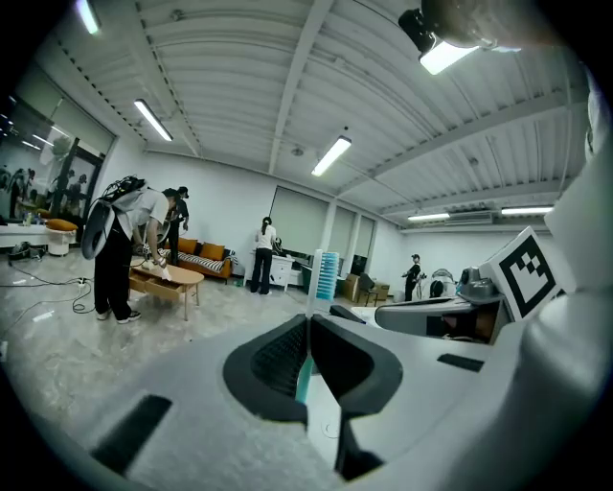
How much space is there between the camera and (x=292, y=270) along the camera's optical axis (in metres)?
3.570

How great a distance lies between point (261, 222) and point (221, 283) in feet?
5.642

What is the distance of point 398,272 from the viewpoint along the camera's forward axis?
4813mm

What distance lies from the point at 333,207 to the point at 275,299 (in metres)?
2.965

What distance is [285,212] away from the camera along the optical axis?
12.365ft

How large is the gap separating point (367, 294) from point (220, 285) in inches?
136.87

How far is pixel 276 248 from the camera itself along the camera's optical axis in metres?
3.205

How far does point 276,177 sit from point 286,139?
155.9 cm

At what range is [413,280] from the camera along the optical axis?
3454mm

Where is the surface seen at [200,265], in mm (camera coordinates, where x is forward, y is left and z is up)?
(2447, 2046, -402)

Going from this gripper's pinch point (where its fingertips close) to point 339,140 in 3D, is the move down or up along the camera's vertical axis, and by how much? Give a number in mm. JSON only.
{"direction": "up", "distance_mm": 1410}

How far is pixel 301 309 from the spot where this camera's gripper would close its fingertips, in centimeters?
258.7

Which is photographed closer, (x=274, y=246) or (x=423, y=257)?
(x=274, y=246)

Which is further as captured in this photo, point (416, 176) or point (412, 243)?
point (412, 243)

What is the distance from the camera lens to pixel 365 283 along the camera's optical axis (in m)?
3.302

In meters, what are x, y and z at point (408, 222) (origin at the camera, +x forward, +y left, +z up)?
(4.463, -3.655, 0.803)

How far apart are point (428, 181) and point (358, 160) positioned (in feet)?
4.864

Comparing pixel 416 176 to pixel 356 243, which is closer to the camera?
pixel 416 176

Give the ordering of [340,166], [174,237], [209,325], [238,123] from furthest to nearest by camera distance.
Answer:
1. [340,166]
2. [174,237]
3. [238,123]
4. [209,325]

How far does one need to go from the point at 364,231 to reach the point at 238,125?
14.269ft

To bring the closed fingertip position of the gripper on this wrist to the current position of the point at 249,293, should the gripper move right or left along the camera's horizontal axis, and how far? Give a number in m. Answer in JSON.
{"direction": "left", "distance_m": 1.060}

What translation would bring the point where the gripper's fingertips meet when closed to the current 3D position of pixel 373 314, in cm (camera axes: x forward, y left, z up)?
(127.0, -71.7, -69.3)

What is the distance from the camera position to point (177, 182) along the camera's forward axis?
2741mm

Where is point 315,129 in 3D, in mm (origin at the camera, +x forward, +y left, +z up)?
(1870, -155, 1760)

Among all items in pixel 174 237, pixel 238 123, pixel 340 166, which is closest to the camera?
pixel 238 123

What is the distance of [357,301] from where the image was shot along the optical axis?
348.6cm

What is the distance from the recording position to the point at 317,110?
59.15 inches
